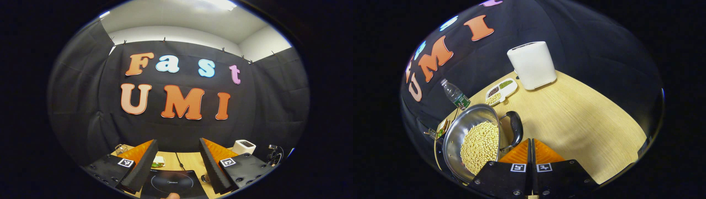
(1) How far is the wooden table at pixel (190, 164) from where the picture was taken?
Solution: The camera is 0.476 metres from the wooden table at pixel (190, 164).
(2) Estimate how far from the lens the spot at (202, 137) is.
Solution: About 0.726 metres from the camera.
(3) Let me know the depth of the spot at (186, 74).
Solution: Depth: 0.785 metres.
